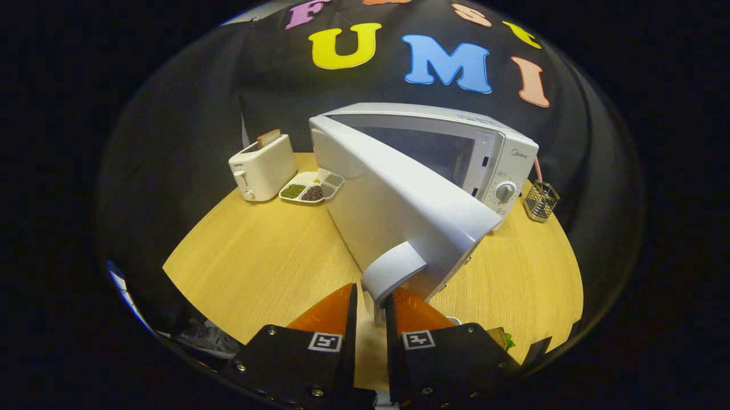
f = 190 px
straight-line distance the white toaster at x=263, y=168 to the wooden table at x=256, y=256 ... 266 mm
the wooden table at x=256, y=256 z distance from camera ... 331 mm
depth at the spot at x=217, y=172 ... 665 mm
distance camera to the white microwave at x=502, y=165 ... 240 mm
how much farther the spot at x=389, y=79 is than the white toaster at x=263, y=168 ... 102 mm
